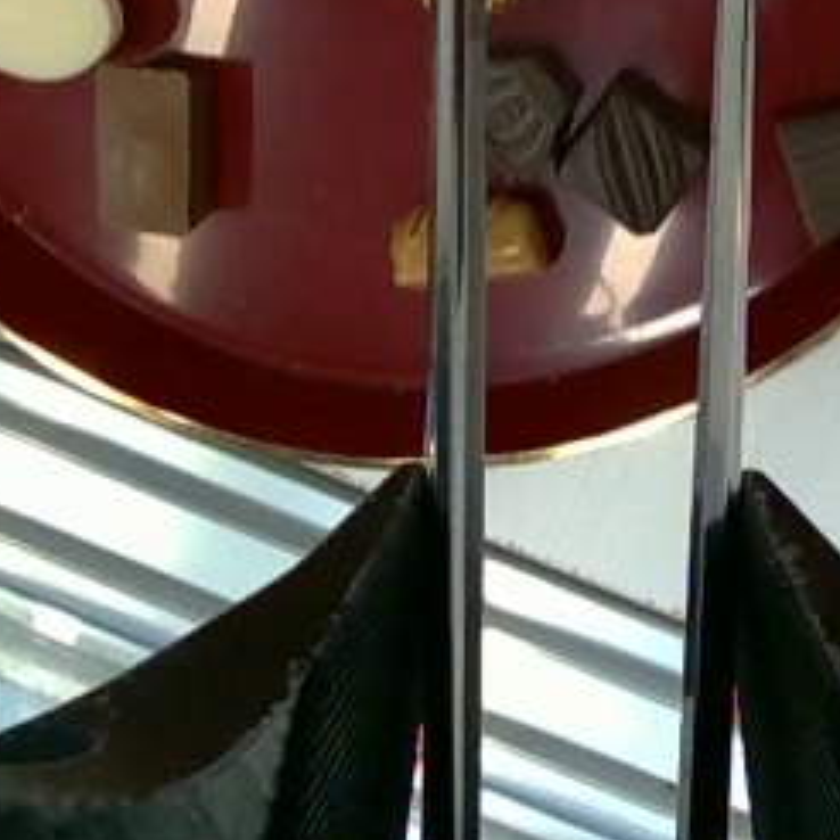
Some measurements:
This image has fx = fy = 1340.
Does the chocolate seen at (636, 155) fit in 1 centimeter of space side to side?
no

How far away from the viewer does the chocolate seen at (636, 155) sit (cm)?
26.9 centimeters

